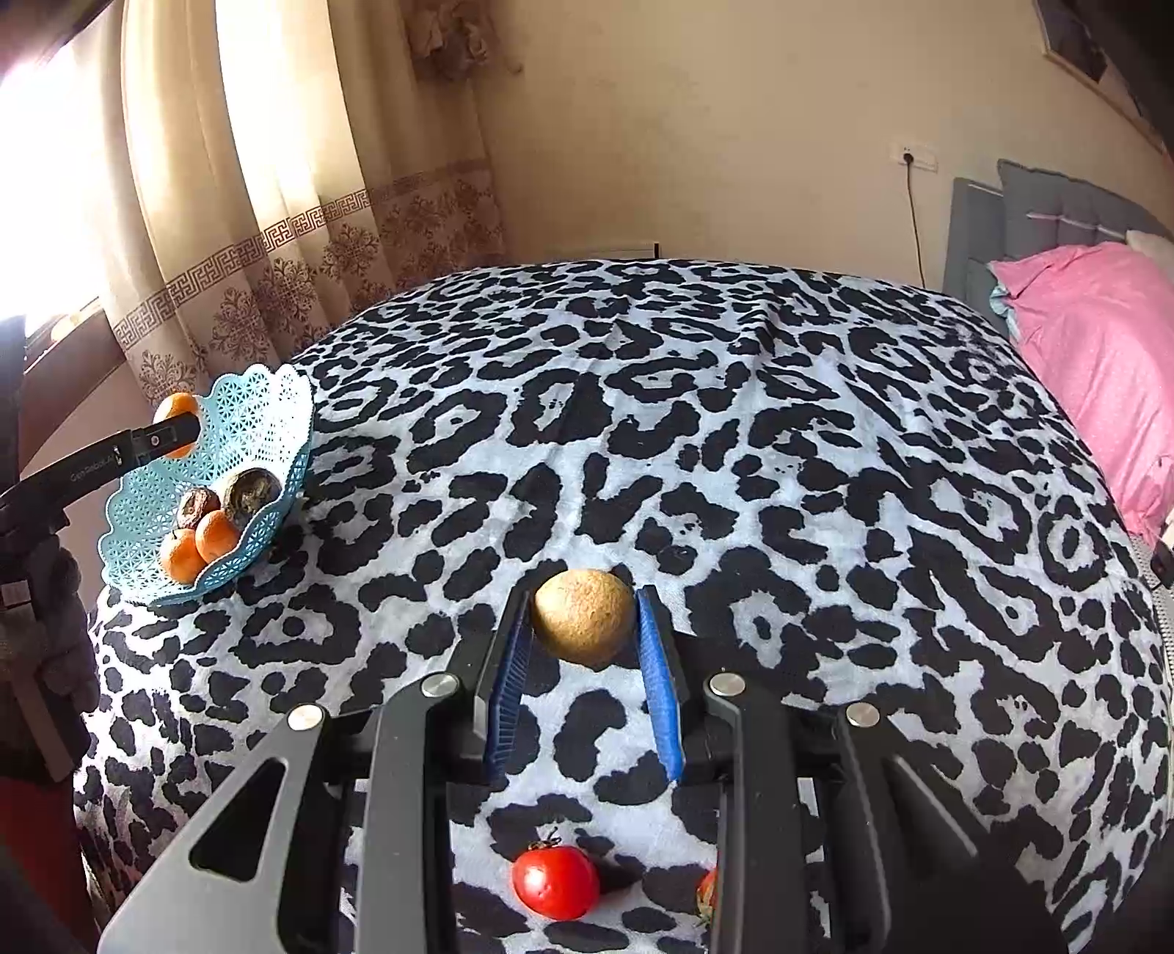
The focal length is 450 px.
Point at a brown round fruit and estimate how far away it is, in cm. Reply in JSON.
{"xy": [585, 610], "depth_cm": 10.8}
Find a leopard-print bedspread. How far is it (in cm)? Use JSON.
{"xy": [841, 481], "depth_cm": 21.0}
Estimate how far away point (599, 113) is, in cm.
113.0
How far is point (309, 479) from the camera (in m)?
0.28
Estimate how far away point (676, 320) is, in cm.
35.2
